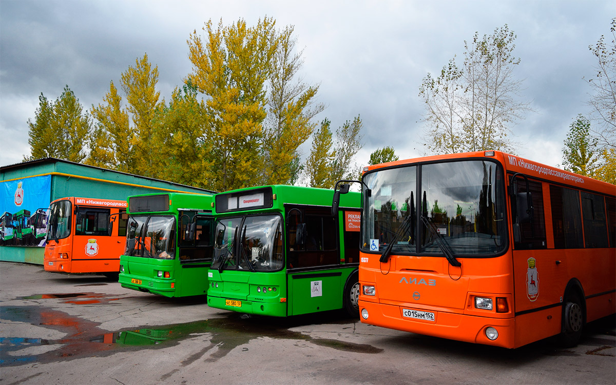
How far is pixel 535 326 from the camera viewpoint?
6227mm

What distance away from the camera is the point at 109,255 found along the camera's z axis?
1803 cm

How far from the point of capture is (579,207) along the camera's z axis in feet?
26.6

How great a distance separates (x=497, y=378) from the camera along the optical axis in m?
5.68

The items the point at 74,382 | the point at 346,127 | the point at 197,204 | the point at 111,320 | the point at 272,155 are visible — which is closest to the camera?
the point at 74,382

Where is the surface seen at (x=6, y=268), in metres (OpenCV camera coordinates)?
(-15.02, 3.81, 22.22)

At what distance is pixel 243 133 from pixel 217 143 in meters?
1.90

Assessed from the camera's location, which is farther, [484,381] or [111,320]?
[111,320]

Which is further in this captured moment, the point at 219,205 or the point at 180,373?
the point at 219,205

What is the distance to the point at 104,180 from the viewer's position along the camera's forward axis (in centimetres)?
2464

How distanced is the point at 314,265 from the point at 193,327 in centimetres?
275

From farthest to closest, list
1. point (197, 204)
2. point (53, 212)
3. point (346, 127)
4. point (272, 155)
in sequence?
point (346, 127) > point (272, 155) > point (53, 212) > point (197, 204)

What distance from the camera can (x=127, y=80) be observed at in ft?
120

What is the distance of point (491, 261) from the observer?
578 centimetres

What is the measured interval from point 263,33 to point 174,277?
2061cm

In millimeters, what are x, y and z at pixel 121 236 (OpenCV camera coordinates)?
(-7653, 1790, 18297)

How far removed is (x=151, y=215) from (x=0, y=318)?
4.04m

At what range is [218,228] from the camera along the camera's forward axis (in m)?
9.98

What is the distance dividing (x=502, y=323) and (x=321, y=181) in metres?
27.4

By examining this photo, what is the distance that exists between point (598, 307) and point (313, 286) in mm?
5348

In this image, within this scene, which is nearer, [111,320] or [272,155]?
[111,320]

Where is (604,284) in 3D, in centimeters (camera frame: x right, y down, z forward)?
(573, 178, 860)

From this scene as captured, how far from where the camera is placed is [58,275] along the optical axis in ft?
68.7
